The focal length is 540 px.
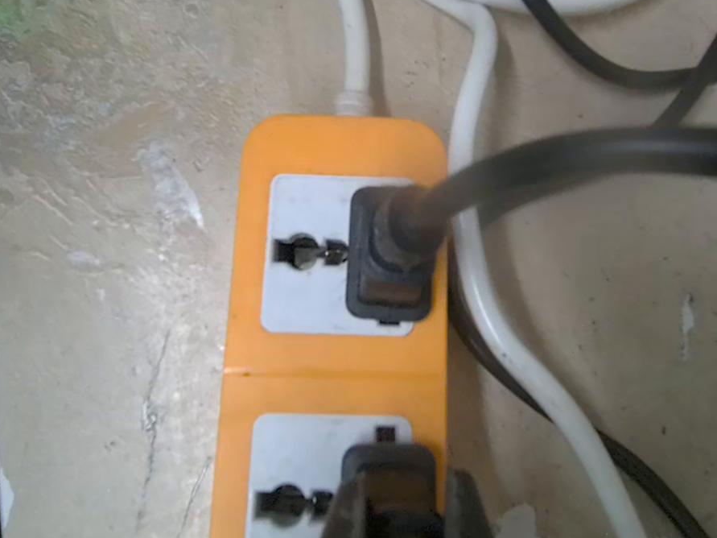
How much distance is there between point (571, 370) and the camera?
0.148 m

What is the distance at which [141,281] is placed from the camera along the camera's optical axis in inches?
6.15

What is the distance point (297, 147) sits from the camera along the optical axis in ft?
0.413

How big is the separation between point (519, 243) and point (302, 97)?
0.247 feet

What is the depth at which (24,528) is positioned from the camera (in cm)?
15.2

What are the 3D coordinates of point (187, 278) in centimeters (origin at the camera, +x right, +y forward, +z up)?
(-4.7, 15.6, -0.1)

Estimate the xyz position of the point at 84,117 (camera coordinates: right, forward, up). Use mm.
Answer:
(-80, 162, 43)

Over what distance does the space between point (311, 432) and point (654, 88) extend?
0.133 m

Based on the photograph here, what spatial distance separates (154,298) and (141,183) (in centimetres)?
3.1

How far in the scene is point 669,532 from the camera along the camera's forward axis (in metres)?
0.144

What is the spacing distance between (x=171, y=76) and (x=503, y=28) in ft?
0.334

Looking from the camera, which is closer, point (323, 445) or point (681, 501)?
point (323, 445)

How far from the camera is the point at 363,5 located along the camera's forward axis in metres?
0.153

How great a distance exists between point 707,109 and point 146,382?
0.583ft

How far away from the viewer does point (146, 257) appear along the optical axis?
0.514 feet

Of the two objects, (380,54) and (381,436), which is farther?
(380,54)

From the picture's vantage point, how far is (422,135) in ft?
0.412

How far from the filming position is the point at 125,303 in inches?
6.13

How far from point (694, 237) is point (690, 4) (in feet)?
0.229

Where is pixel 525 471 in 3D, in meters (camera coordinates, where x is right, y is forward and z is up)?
(0.044, 0.146, -0.049)
